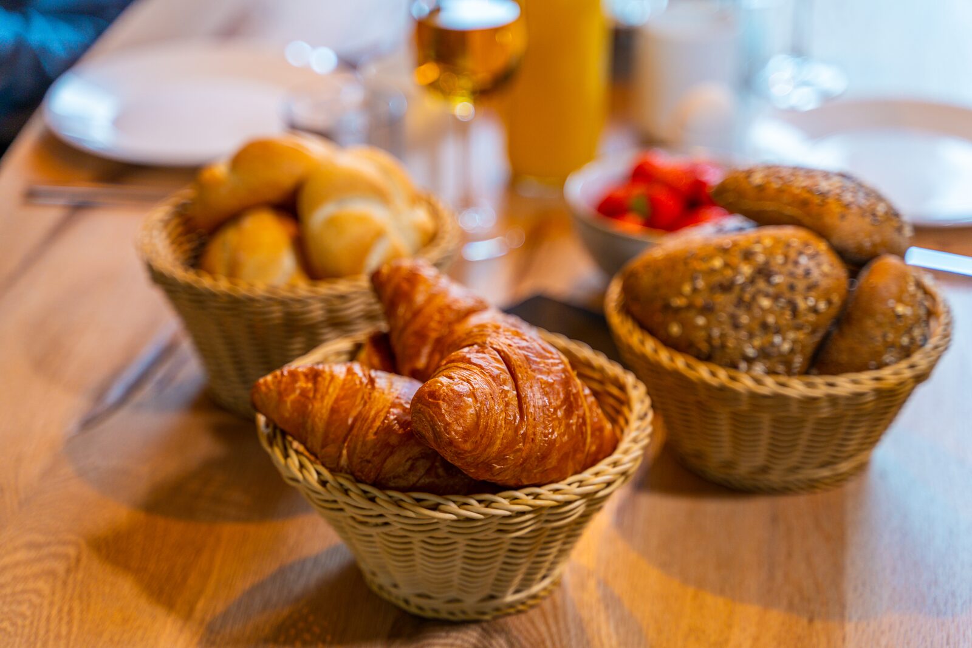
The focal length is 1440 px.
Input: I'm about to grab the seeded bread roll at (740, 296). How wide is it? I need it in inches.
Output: Approximately 3.0in.
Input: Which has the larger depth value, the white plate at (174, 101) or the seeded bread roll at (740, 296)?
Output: I'd go with the white plate.
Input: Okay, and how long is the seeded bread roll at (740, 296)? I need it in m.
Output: 0.121m or so.
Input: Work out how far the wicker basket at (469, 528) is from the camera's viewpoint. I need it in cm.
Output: Around 68.5cm.
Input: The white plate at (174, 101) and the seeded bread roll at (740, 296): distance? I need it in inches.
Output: Estimated: 26.3in.
